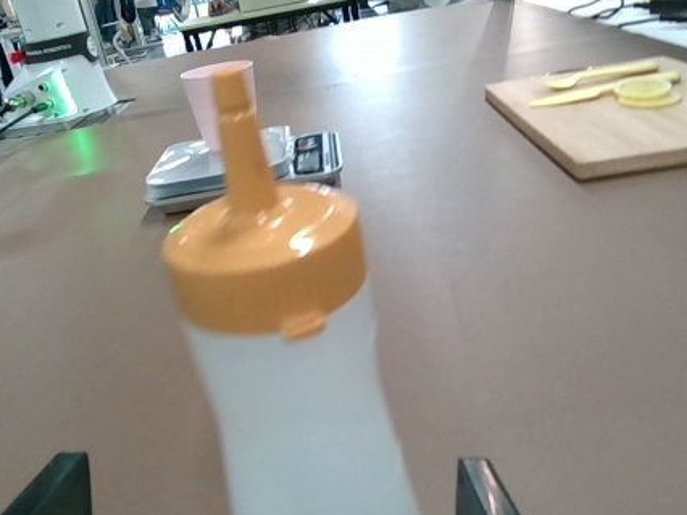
(1) how far should the hand go to the side and up or down to be in front of the bottle at (268, 263)
Solution: 0.1 cm to the left, 5.7 cm up
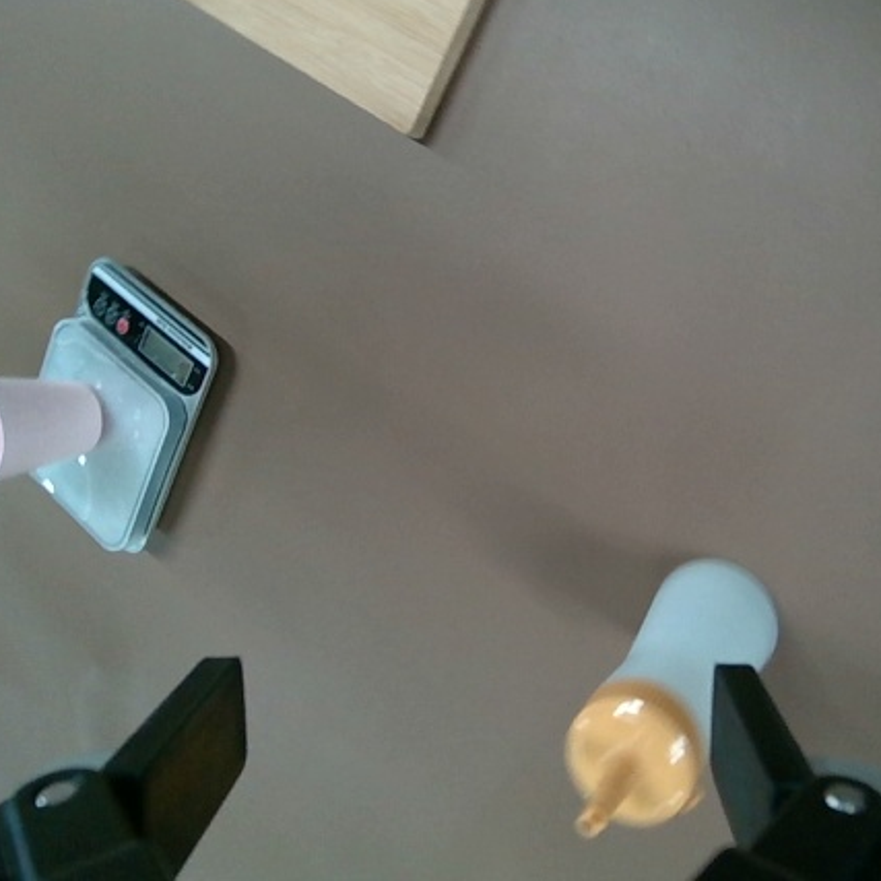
(2) how far should the hand go to the side and up or down to be in front of the bottle
Solution: 5.3 cm to the right, 9.4 cm down
